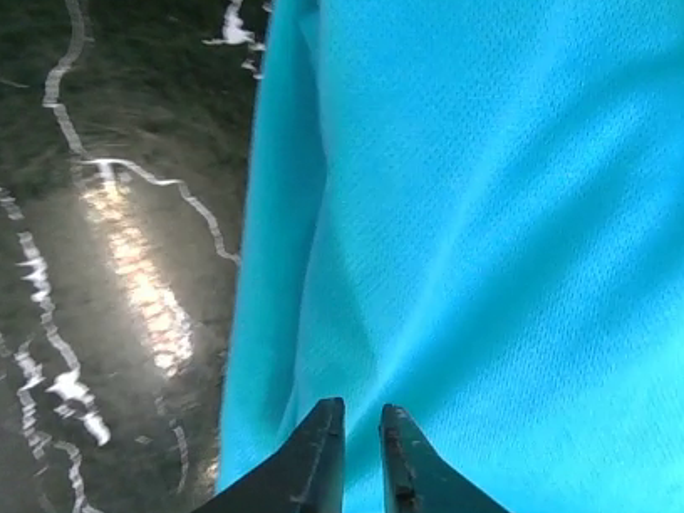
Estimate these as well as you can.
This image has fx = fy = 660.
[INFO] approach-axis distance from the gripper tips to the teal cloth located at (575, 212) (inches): 1.9
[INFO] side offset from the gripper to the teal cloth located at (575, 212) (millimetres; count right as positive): 52
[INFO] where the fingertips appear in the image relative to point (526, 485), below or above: above
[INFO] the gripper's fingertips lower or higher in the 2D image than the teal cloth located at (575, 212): lower
